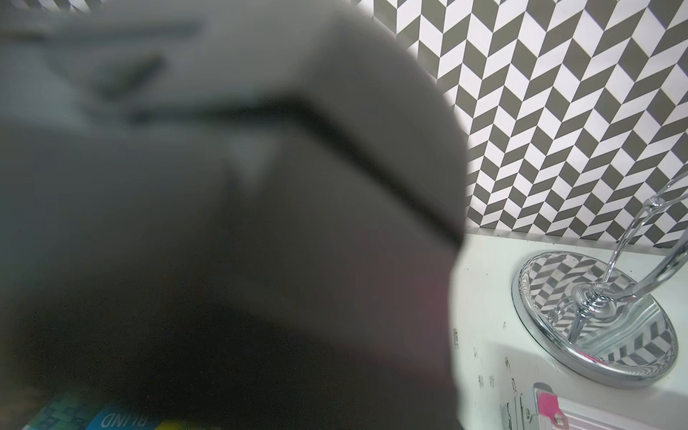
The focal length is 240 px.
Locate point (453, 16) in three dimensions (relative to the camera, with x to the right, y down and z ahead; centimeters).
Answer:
(11.3, -20.8, 26.5)

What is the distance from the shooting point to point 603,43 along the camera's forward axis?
0.251m

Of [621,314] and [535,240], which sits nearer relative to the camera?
[621,314]

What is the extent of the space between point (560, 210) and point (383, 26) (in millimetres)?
339

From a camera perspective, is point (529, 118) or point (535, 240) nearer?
point (529, 118)

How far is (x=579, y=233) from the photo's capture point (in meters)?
0.363

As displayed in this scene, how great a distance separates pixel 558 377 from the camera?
235 mm

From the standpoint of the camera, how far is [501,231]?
382 millimetres

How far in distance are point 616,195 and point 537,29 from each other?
23.4 centimetres

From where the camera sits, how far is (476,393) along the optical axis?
22.7 cm

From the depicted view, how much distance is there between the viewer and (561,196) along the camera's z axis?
0.338 metres

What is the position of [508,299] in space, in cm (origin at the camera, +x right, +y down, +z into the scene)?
(19.1, 9.2, 29.4)

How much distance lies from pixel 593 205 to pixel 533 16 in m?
0.249

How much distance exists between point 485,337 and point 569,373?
0.250 feet

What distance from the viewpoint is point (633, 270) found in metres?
0.313

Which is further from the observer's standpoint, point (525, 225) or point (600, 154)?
point (525, 225)

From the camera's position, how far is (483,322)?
10.79 inches

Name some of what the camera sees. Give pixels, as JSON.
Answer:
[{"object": "blurred lid", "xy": [223, 186]}]
